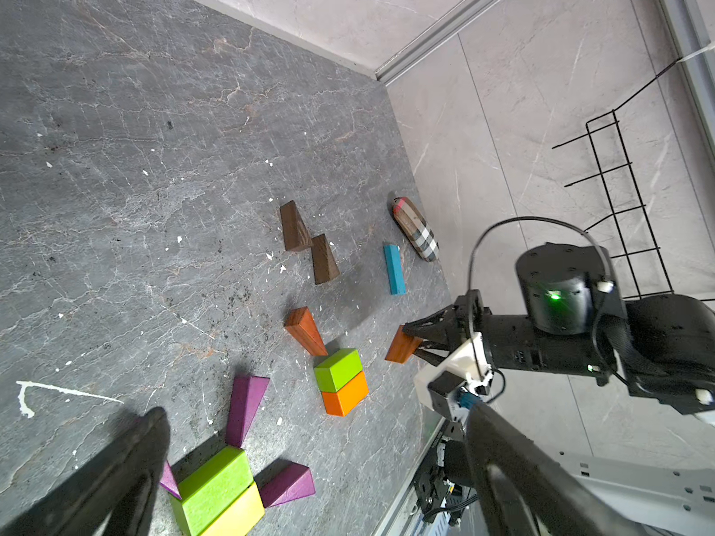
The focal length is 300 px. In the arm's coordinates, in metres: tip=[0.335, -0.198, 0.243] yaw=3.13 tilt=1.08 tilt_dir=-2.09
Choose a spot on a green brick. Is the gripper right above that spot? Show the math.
Green brick: pixel (216, 484)
Going straight down, the gripper lands at: (132, 407)
Error right in the image ≈ 0.069 m
Error up in the image ≈ -0.056 m
Image right, in the arm's axes = (cos(yaw), sin(yaw)) = (cos(3.13), sin(3.13)) = (-1.000, 0.012)
Image up, in the arm's axes = (-sin(yaw), cos(yaw)) = (-0.012, -1.000)
Move = error right × image right + error up × image up = 0.069 × (-1.000, 0.012) + (-0.056) × (-0.012, -1.000) = (-0.068, 0.057) m
Goal = tip + move = (0.335, -0.198) + (-0.068, 0.057) = (0.267, -0.141) m
Distance to move = √((-0.068)² + 0.057²) = 0.089 m
Lined up (within 0.02 m)? 0.089 ≥ 0.02, so no
